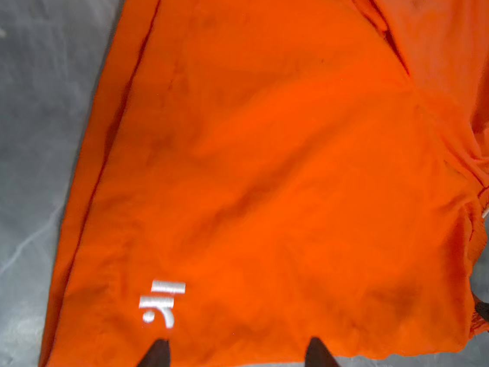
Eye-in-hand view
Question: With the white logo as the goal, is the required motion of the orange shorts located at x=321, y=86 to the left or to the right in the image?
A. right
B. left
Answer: B

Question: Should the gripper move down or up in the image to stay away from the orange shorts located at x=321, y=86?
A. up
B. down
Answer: B

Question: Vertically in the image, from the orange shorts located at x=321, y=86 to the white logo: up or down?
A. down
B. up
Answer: A

